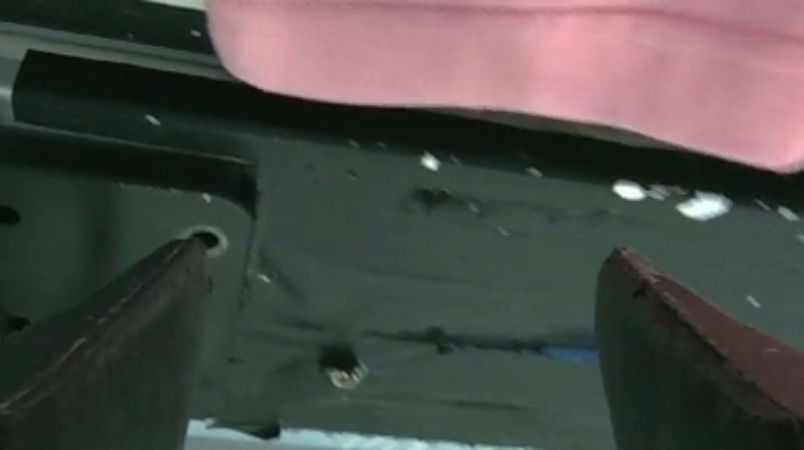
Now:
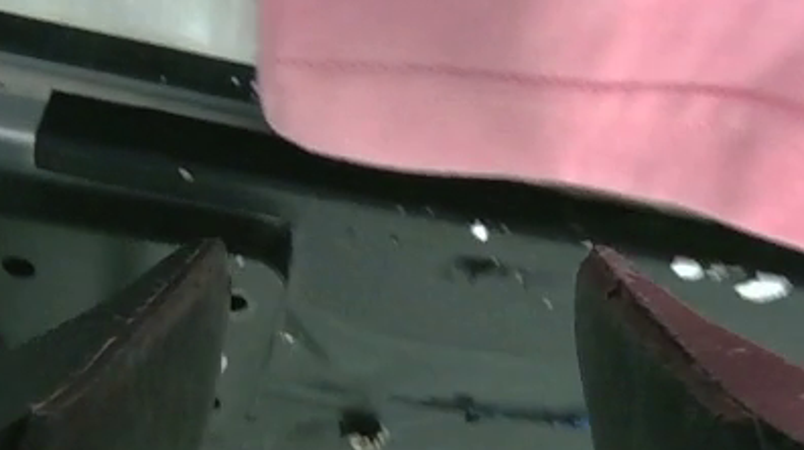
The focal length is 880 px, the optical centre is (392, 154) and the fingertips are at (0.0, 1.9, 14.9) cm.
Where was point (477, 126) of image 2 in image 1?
[413, 58]
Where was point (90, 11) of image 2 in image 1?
out of view
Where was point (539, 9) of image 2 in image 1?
out of view
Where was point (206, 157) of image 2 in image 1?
[171, 104]
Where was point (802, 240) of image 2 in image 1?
[720, 147]
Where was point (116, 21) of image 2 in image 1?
out of view
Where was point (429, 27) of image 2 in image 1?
out of view
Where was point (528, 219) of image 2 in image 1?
[476, 150]
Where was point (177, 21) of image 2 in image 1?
out of view
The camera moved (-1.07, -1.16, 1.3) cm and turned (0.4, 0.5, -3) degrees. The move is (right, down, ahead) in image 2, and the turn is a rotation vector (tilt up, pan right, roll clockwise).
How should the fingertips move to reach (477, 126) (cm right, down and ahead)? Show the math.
Same point in image 1: (413, 58)
Lens distortion: small
Without the rotation = (413, 58) rotated by (-0.4, -0.5, 3) degrees = (410, 65)
Shift in x = 410 - 477 = -67 px
Pixels from centre = 410 - 392 = 18 px
Depth = (focal length · move right - pixels from centre · move ahead) / shift = (880 · (-1.07) - 18 · 1.3) / (-67) = (-941.6 - 23.4) / (-67) = -965 / (-67) = 14.4 cm
Right of the camera = (x - centre x) · depth / focal length = (477 - 392) · 14.4 / 880 = 1.4 cm
Down from the camera = (y - centre y) · depth / focal length = (126 - 154) · 14.4 / 880 = -0.5 cm
From the fingertips = (right, down, depth) - fingertips = (1.4, -0.5, 14.4) - (0.0, 1.9, 14.9) = (1.4, -2.4, -0.5) cm
Between the fingers? no
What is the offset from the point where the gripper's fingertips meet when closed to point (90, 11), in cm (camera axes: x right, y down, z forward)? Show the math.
Same point in image 1: out of view, so can't triangulate
Depth by eye ≈ 13.4 cm
Right of the camera = (x - centre x) · depth / focal length = (90 - 392) · 13.4 / 880 = -4.6 cm
Down from the camera = (y - centre y) · depth / focal length = (11 - 154) · 13.4 / 880 = -2.2 cm
From the fingertips = (right, down, depth) - fingertips = (-4.6, -2.2, 13.4) - (0.0, 1.9, 14.9) = (-4.6, -4.1, -1.5) cm
Between the fingers? no
